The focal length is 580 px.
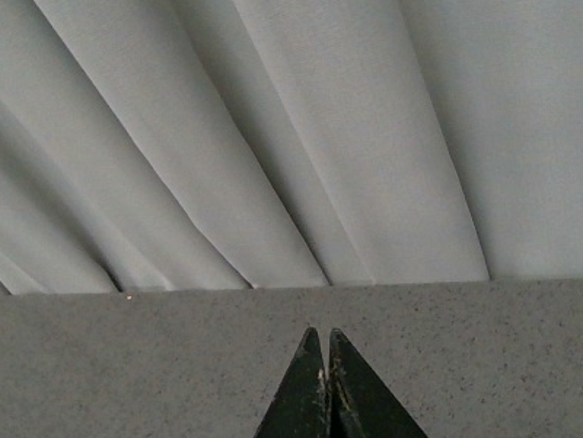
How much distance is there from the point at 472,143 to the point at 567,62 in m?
0.10

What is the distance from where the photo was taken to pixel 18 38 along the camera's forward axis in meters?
0.39

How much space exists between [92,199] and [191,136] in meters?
0.16

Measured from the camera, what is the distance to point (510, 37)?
1.088ft

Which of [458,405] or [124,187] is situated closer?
[458,405]

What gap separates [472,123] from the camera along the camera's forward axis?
15.55 inches

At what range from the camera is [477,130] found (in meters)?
0.40

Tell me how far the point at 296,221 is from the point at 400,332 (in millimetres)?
128

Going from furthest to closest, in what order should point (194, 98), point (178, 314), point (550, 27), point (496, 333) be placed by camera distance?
1. point (178, 314)
2. point (496, 333)
3. point (194, 98)
4. point (550, 27)

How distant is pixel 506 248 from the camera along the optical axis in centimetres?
46.3

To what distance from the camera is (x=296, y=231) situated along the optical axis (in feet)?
1.66

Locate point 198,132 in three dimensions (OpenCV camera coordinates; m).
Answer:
(-0.067, -0.063, 0.416)

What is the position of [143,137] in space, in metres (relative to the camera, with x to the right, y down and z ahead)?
(-0.108, -0.059, 0.418)

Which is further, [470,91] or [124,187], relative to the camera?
[124,187]

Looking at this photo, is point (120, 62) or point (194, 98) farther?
point (194, 98)

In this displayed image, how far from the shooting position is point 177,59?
1.270 ft

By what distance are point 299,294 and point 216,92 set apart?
0.21 meters

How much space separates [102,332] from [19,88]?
29.8cm

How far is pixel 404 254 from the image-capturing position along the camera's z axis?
18.54 inches

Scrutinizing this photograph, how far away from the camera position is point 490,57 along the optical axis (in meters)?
0.35

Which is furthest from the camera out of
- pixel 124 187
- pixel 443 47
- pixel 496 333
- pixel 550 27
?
pixel 124 187

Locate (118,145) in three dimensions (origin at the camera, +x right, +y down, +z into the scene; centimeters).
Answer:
(-13.8, -5.9, 45.5)

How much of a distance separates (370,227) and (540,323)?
0.14 m
